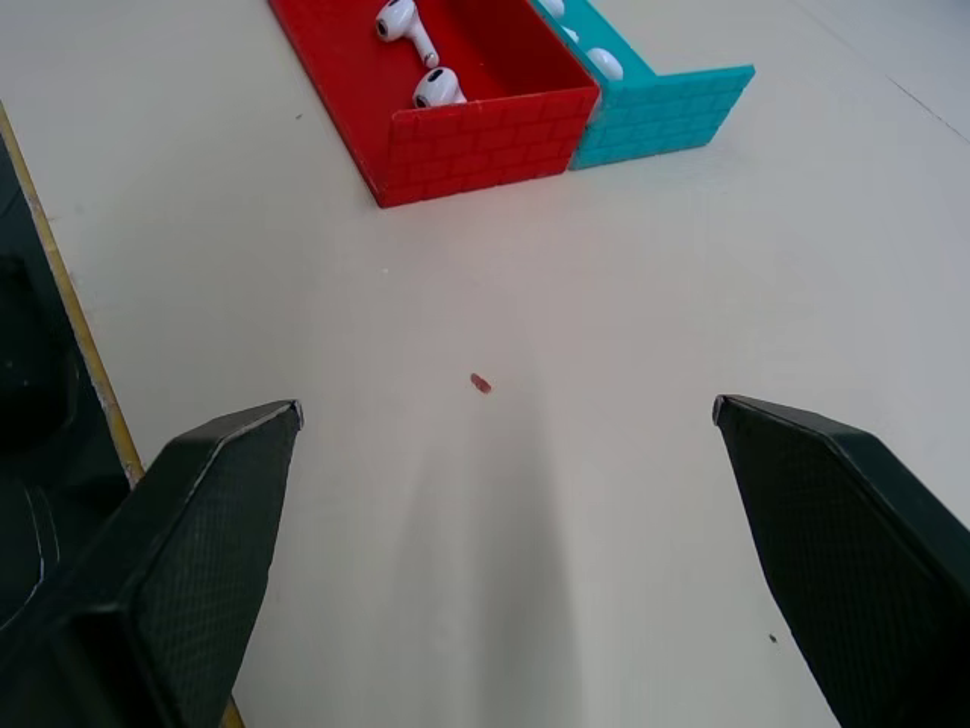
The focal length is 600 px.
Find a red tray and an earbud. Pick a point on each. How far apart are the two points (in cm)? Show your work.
Red tray: pixel (520, 125), depth ≈ 19.8 cm
Earbud: pixel (440, 90), depth ≈ 21.9 cm
Offset in the image plane ≈ 3.6 cm
Depth offset = 21.9 − 19.8 = 2.1 cm
Distance = √(offset in the image plane² + depth offset²) = √(3.6² + 2.1²) = 4.2 cm
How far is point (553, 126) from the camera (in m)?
0.206
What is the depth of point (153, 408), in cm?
14.6
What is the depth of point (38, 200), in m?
0.173
